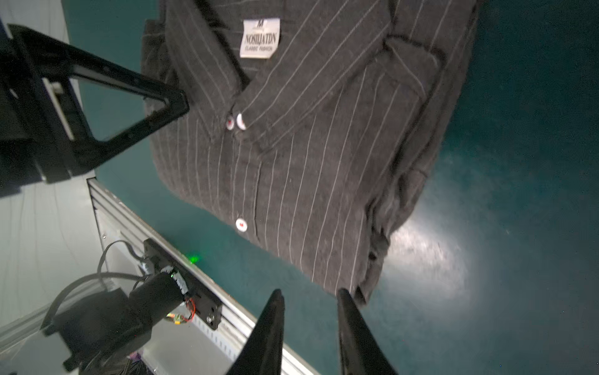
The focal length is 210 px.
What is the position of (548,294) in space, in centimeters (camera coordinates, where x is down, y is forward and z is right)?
(6.9, 13.6, 16.0)

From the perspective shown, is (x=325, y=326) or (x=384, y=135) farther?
(x=325, y=326)

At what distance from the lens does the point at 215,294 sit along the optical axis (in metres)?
0.344

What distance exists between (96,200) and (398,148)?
0.660 meters

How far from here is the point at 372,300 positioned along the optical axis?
8.01 inches

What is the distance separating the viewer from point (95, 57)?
0.400ft

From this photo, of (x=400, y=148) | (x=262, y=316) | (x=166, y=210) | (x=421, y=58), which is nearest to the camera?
(x=262, y=316)

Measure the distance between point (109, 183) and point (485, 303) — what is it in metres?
0.619

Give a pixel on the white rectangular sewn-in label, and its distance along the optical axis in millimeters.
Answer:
[260, 38], 145 millimeters

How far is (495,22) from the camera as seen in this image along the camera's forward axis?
0.378 feet

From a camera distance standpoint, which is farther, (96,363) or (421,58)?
(96,363)

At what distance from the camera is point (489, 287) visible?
15.2 cm

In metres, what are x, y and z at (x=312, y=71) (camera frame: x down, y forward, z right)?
(-0.063, 0.128, 0.006)

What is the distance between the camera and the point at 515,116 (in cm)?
12.1

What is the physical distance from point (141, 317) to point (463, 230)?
0.409 metres

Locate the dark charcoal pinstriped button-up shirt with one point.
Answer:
(311,156)

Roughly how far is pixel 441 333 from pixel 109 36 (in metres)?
0.508

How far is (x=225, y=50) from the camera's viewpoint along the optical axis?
0.520ft

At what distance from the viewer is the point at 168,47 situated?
17.0 cm
